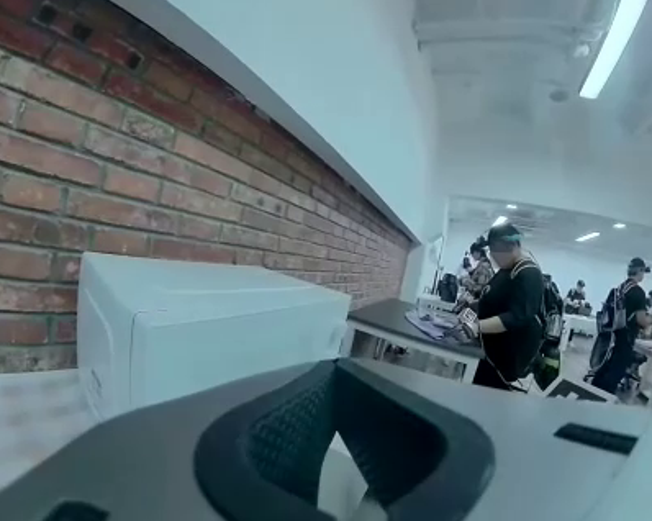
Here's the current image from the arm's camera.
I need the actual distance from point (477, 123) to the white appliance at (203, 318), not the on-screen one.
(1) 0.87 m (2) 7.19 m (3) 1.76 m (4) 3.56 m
4
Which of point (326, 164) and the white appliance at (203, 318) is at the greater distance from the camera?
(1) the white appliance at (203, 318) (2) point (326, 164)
2
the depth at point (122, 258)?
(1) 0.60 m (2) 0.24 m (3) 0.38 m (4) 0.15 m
3
